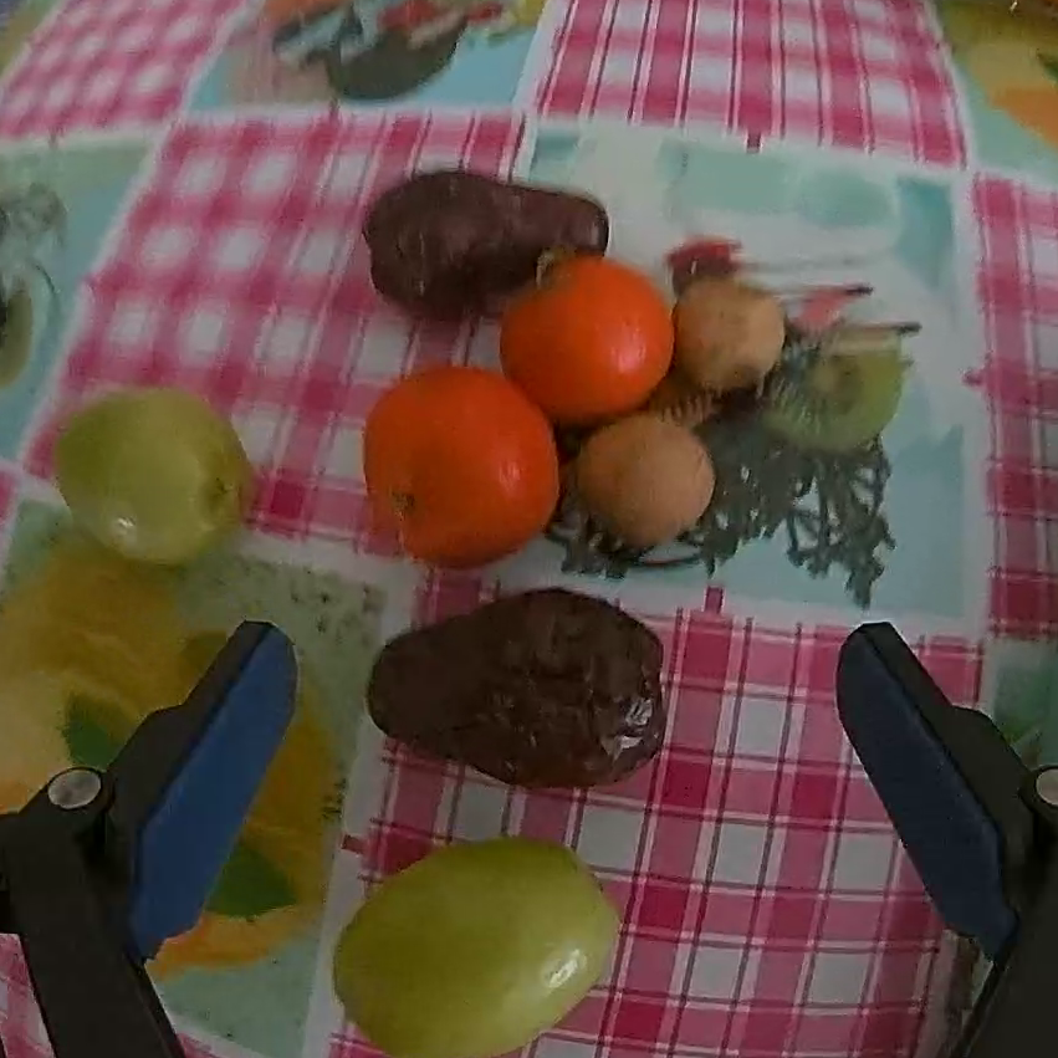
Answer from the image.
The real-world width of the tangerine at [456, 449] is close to 1.5 inches.
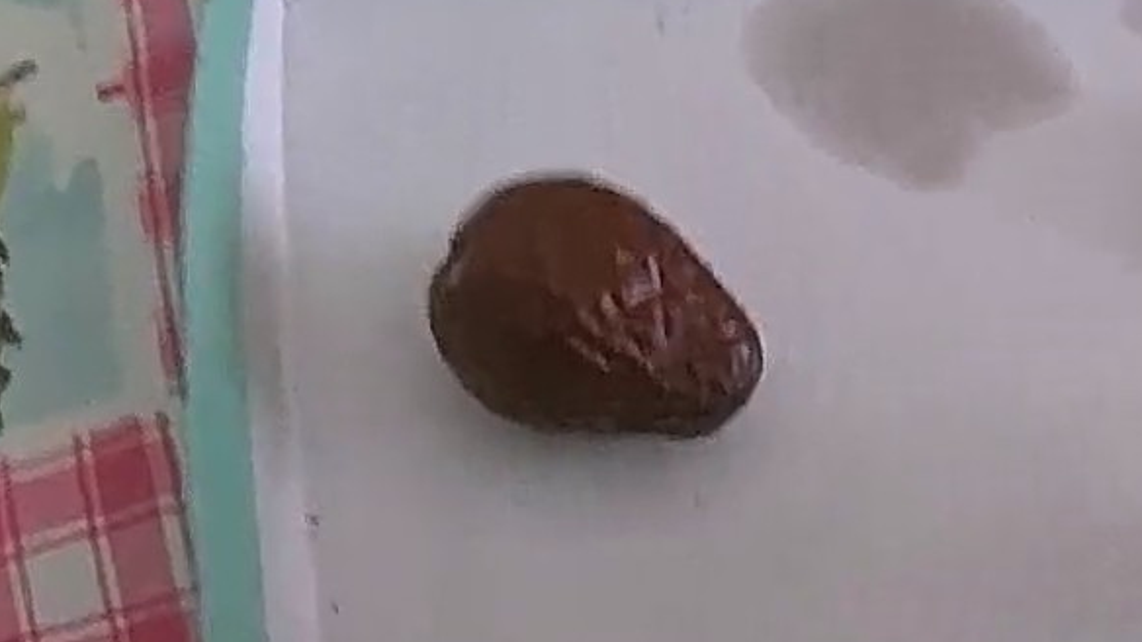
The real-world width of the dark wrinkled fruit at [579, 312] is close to 1.7 inches.
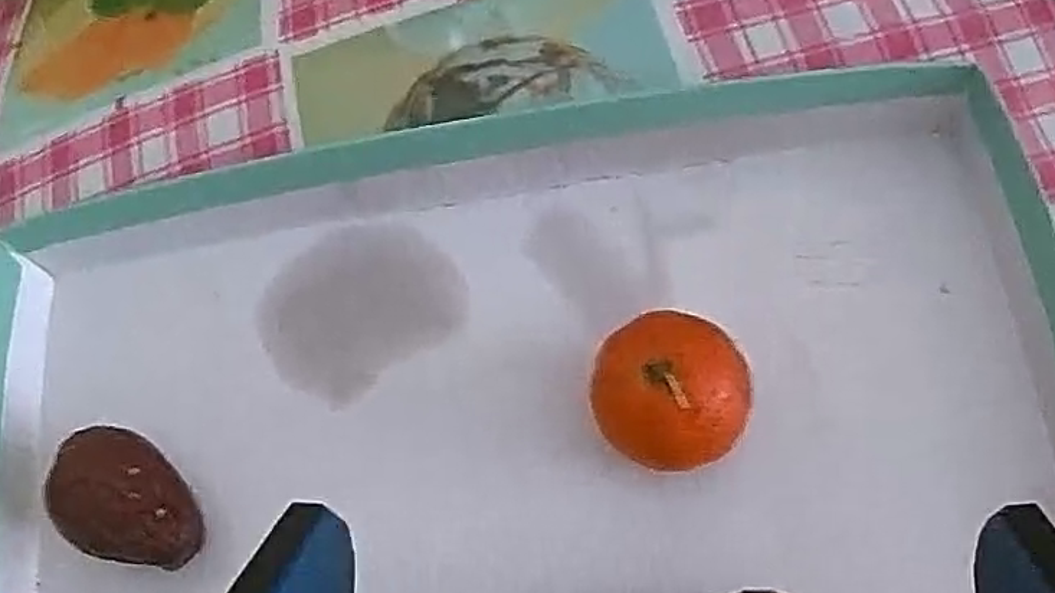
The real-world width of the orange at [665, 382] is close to 1.4 inches.
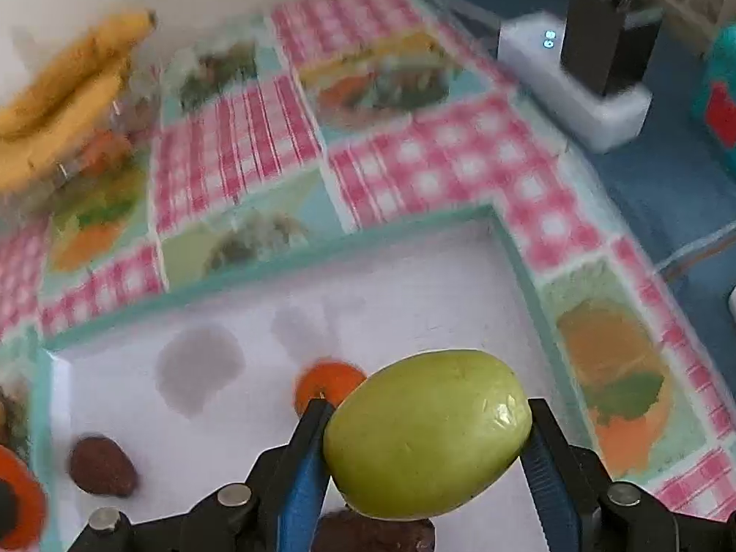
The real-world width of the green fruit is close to 1.9 inches.
